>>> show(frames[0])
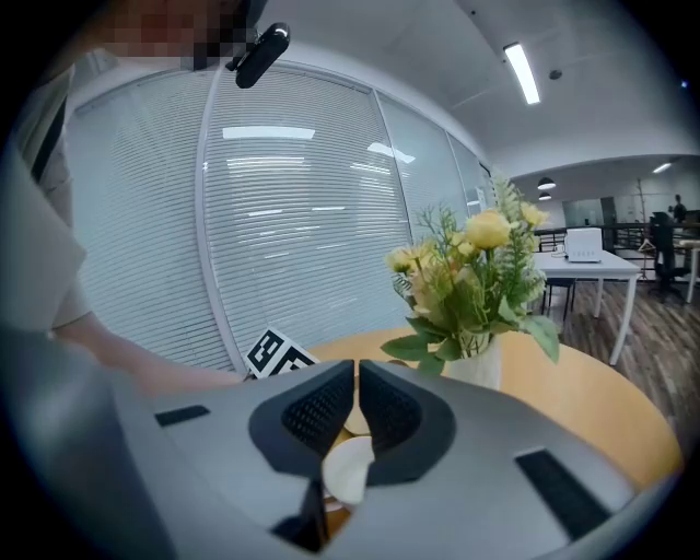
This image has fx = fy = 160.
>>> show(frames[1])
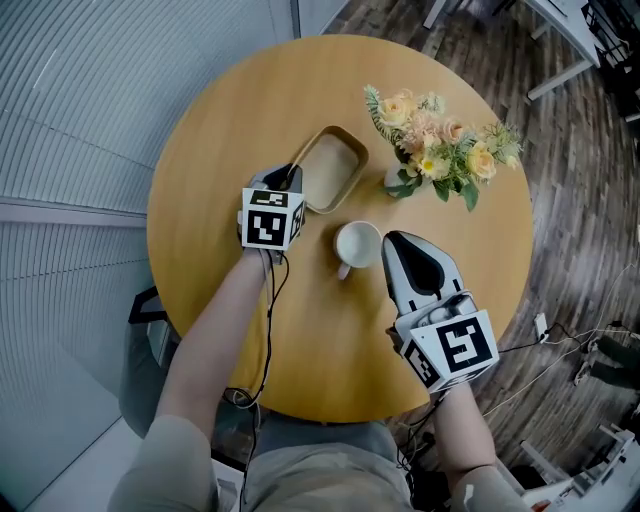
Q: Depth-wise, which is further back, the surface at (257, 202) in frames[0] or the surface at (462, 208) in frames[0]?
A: The surface at (462, 208) in frames[0].
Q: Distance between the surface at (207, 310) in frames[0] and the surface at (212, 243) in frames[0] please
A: 0.258 m.
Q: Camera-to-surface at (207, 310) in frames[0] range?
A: 0.510 m.
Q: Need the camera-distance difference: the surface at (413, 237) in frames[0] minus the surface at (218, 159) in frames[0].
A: 0.579 m.
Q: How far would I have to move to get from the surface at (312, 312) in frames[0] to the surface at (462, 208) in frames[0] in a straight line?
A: 1.810 m.
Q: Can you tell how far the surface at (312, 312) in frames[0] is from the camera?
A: 0.731 m.
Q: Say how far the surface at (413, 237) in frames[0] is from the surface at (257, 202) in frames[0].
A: 0.934 m.
